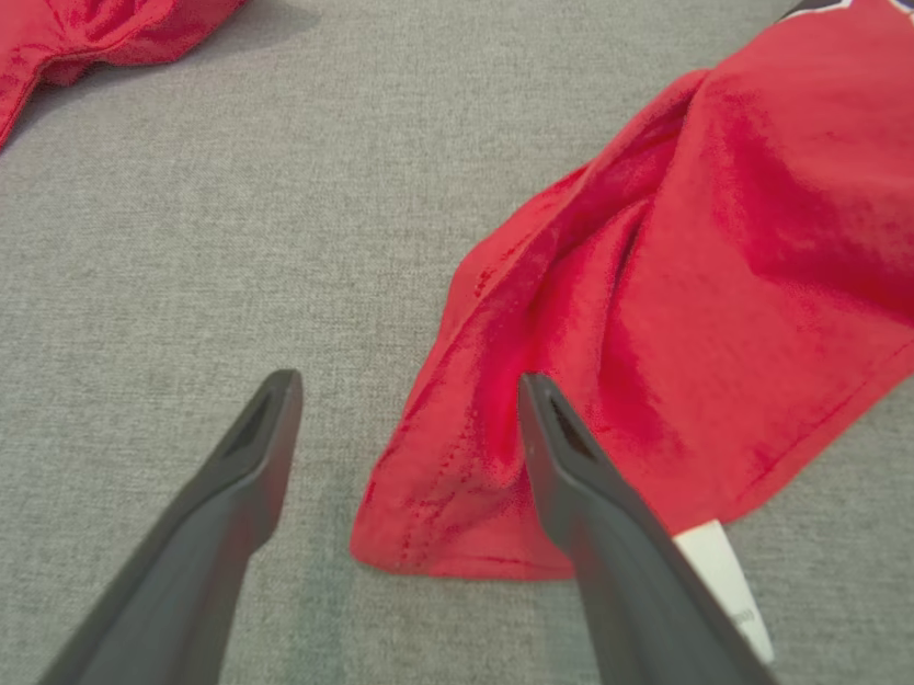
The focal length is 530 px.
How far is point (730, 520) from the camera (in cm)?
12.1
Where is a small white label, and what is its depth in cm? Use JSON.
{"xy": [727, 575], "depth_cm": 11.5}
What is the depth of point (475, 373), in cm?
12.5
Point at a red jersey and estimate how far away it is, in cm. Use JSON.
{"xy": [788, 235], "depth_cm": 14.3}
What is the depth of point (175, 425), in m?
0.150
